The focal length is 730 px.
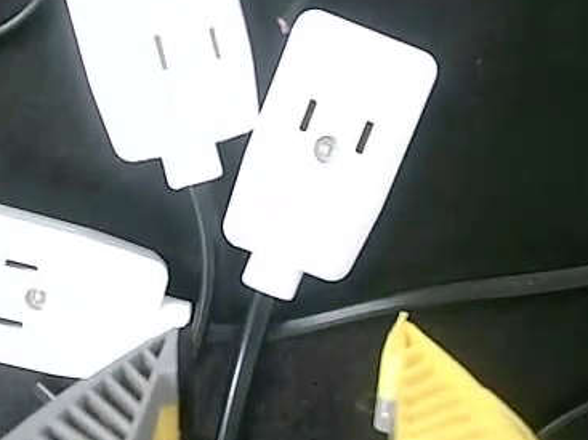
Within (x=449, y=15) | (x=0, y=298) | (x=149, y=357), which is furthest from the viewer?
(x=449, y=15)

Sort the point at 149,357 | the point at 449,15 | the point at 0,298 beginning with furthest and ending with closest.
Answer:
the point at 449,15, the point at 0,298, the point at 149,357

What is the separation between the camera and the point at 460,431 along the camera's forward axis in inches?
4.09

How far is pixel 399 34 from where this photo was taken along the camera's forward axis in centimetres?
16.2

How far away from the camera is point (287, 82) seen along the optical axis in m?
0.142

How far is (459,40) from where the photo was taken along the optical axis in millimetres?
163

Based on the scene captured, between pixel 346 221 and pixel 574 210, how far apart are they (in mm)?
55

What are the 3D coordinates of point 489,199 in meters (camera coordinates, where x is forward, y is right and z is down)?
(0.166, 0.043, -0.005)

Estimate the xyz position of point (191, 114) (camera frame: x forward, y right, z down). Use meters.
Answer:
(0.140, -0.020, -0.020)

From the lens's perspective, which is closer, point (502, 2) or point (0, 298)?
point (0, 298)

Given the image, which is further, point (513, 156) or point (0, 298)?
point (513, 156)

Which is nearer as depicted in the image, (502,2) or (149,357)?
(149,357)

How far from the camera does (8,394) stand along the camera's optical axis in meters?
0.161

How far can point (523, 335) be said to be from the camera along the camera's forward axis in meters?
0.170

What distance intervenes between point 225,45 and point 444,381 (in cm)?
7.4

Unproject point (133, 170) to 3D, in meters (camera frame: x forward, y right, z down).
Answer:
(0.159, -0.035, -0.011)

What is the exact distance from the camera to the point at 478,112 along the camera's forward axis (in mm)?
165

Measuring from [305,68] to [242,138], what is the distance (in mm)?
24

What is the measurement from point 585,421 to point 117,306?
10.9cm

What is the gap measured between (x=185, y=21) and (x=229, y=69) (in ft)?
0.041

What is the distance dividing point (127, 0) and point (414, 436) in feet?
0.296

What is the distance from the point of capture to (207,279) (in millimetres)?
159

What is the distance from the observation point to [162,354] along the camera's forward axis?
4.65 inches
